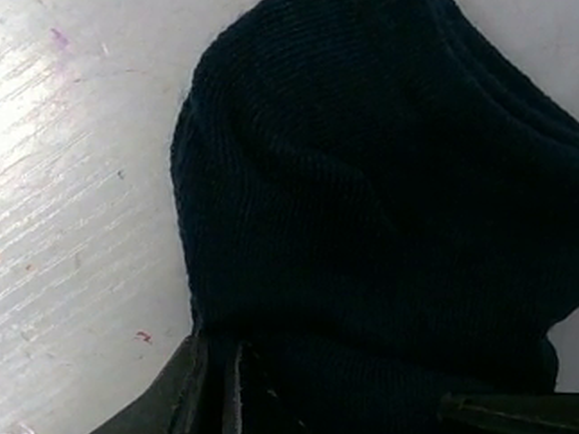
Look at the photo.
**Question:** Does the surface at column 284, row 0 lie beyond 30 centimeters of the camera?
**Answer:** No.

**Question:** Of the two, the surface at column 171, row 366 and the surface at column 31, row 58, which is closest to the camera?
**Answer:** surface at column 171, row 366

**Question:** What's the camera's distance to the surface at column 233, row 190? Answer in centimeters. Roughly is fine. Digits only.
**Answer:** 14

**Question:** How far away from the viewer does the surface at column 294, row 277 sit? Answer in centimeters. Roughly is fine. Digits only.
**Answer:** 14

